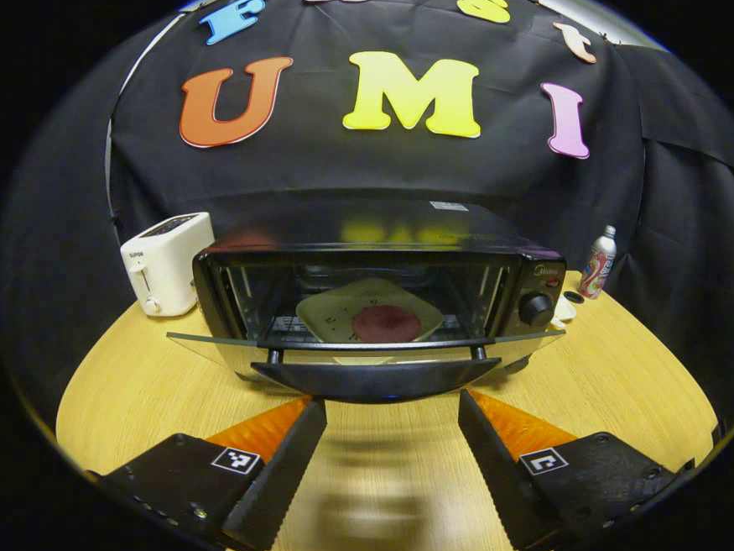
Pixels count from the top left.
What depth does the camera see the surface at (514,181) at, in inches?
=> 21.9 in
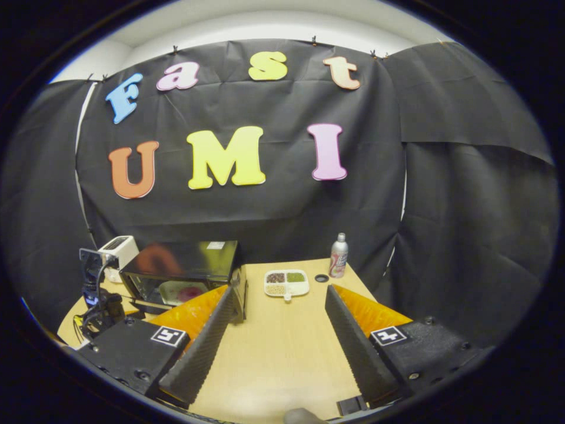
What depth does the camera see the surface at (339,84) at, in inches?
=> 26.4 in
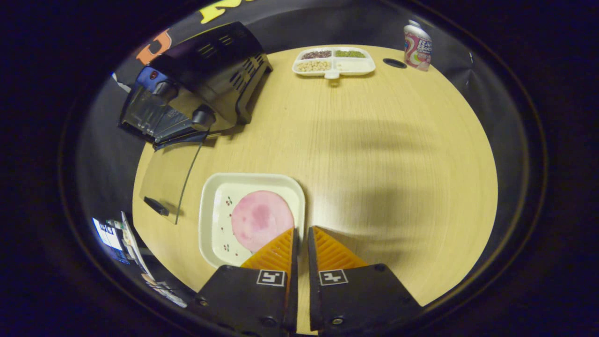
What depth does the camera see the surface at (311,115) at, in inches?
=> 7.5 in
